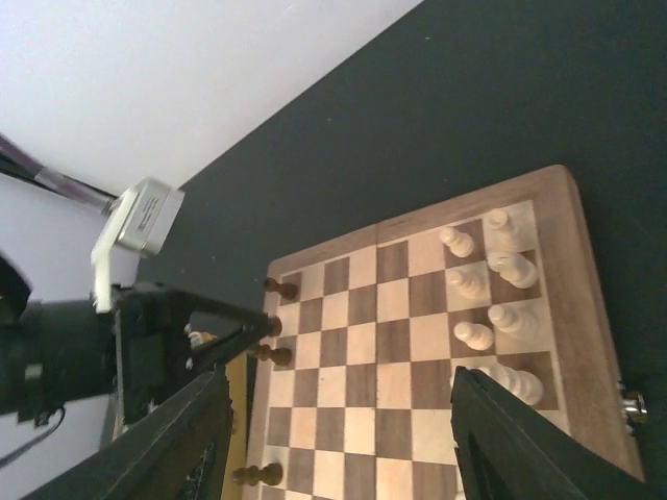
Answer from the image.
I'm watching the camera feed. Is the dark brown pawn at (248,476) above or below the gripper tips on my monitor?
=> In the frame, the dark brown pawn at (248,476) is below the gripper tips.
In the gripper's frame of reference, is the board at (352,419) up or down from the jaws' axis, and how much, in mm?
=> For the arm to point straight at the board at (352,419), its up/down shift in the gripper frame is 166 mm down.
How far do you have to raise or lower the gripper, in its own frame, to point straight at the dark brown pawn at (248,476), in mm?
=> The gripper's vertical error to the dark brown pawn at (248,476), expressed in its own frame, is 215 mm down.
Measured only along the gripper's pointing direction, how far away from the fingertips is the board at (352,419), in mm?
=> Around 140 mm to go.
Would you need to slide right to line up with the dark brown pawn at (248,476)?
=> Nope.
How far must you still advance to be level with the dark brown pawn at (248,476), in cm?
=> The dark brown pawn at (248,476) is 12.8 cm ahead.
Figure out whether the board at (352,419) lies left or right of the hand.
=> Hmm, right.
